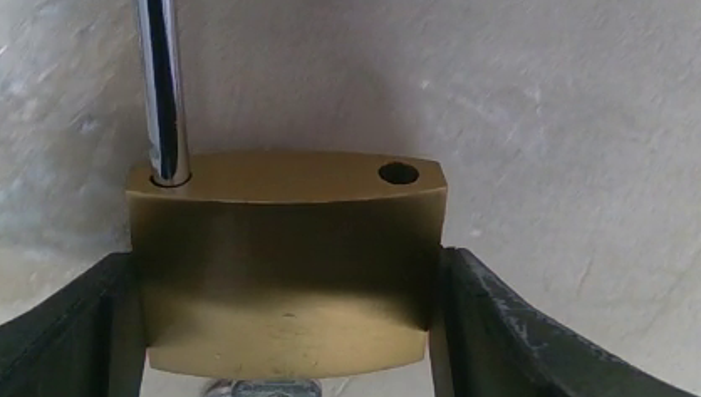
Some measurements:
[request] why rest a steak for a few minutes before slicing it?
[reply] Resting lets the juices settle so less runs out when you cut it.
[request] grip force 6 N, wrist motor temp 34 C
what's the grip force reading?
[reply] 6 N
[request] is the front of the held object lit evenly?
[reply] No, it goes from dark near the top to brighter towards the bottom.
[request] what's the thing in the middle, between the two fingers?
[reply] a padlock with its shackle open
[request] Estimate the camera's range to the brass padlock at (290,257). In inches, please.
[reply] 5.2 in
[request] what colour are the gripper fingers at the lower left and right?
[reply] They're black or very dark grey.
